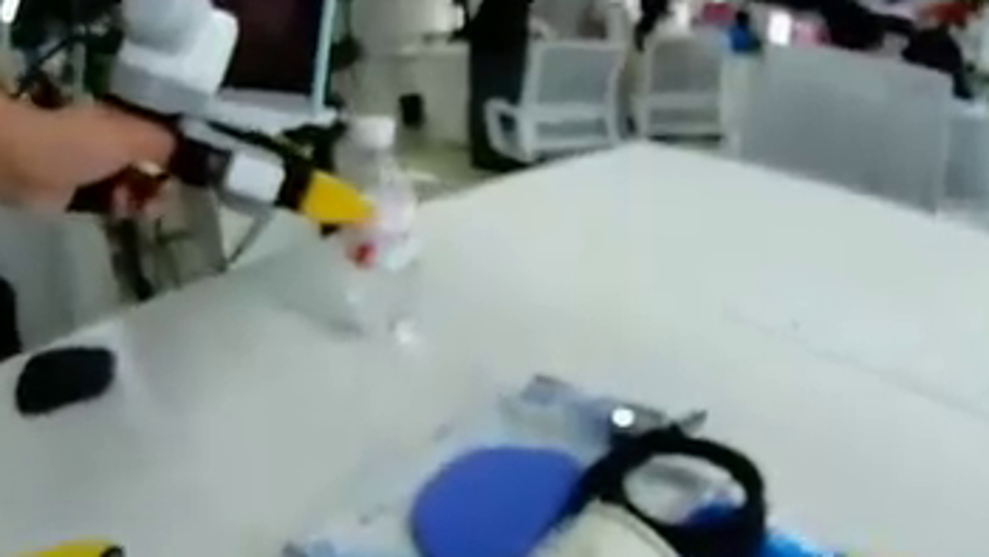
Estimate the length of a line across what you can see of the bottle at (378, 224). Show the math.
Physical span ≈ 17.5 cm
Edges: (375, 116), (383, 334)
Span in pixels = √((383 - 375)² + (334 - 116)²) = 218 px
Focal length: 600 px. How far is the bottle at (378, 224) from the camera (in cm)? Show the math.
Distance = focal length × physical span / span in pixels = 600 × 17.5 / 218 = 48.2 cm
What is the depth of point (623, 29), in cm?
291.0
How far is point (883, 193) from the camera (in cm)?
99.5
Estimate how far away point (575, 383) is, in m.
0.43
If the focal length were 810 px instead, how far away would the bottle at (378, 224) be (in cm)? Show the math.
Distance = focal length × physical span / span in pixels = 810 × 17.5 / 218 = 65.0 cm
